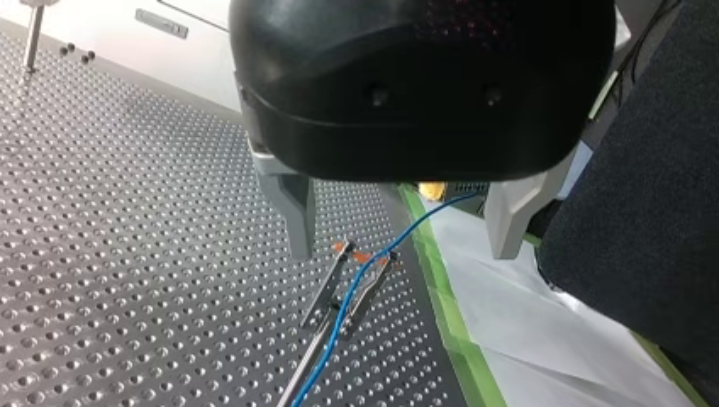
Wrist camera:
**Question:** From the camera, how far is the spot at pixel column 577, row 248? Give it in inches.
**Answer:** 35

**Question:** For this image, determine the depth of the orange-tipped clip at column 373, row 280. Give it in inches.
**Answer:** 11

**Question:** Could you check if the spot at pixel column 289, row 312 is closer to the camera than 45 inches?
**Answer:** Yes

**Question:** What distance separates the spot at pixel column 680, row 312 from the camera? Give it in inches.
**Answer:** 32

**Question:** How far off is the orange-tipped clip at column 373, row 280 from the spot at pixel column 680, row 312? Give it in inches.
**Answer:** 29

